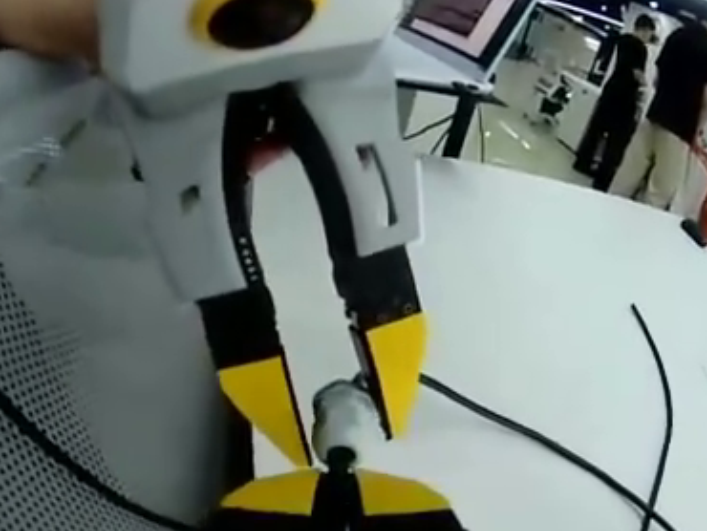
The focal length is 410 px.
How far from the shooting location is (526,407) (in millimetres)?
294

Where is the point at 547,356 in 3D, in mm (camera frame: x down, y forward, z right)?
(83, 344, 184)

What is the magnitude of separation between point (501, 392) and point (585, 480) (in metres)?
0.106

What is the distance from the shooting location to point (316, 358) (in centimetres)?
29.4

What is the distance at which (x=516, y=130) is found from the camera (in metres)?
3.695

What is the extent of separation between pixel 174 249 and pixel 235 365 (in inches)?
1.66

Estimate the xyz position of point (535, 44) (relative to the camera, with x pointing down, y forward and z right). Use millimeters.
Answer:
(-3167, 4691, 2578)

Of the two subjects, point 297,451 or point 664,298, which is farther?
point 664,298

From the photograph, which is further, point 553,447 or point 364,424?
point 553,447

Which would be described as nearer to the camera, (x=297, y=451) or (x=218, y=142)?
(x=218, y=142)

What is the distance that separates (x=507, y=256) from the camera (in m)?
0.455

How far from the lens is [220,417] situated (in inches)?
9.69

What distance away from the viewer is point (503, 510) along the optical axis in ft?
0.730

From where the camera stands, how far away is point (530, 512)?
0.732 ft

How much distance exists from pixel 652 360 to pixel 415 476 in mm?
345

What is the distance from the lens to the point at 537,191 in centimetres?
63.9

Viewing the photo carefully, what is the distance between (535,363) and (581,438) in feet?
0.271

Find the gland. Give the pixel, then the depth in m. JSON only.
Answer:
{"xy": [344, 421], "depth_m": 0.125}
